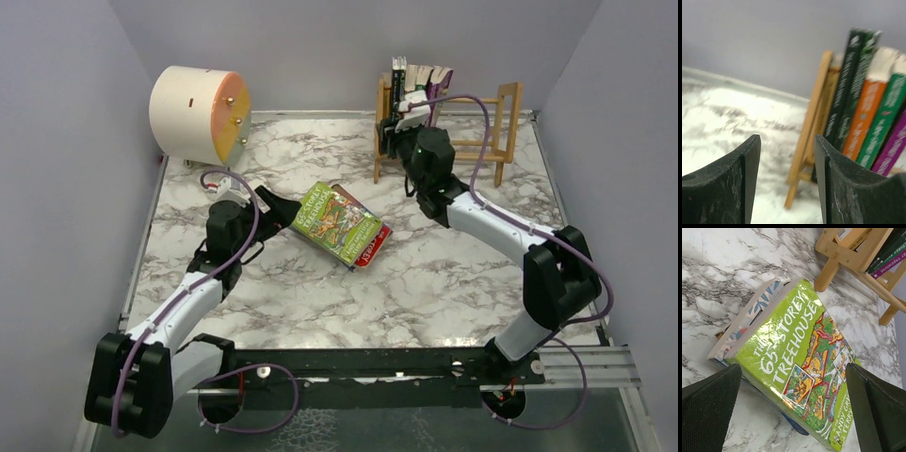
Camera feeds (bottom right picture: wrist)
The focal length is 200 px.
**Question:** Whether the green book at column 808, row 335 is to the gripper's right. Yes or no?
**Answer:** yes

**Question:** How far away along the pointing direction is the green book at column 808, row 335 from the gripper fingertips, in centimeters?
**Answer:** 8.4 cm

